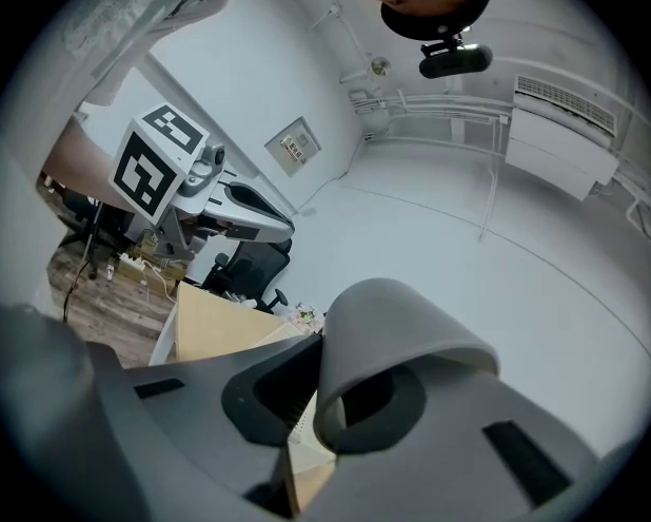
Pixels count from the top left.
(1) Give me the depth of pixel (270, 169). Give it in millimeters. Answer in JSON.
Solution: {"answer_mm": 1513}
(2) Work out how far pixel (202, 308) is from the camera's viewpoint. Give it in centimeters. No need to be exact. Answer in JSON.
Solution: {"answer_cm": 44}
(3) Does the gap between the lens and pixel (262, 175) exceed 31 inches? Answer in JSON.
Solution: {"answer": true}
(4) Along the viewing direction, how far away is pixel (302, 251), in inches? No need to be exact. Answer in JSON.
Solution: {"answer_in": 69}
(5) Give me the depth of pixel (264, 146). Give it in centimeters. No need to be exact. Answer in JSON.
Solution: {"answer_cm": 135}
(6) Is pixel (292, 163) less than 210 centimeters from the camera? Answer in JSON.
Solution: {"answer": true}
